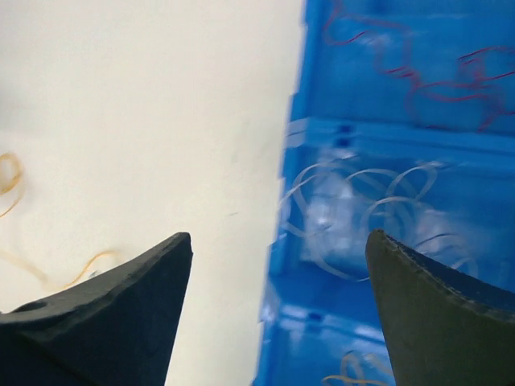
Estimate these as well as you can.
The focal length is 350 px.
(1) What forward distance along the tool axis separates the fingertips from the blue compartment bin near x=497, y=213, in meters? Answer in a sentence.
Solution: In the gripper's forward direction, the gap from the tips to the blue compartment bin near x=497, y=213 measures 0.118 m.
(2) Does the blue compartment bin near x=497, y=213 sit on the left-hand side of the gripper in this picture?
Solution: No
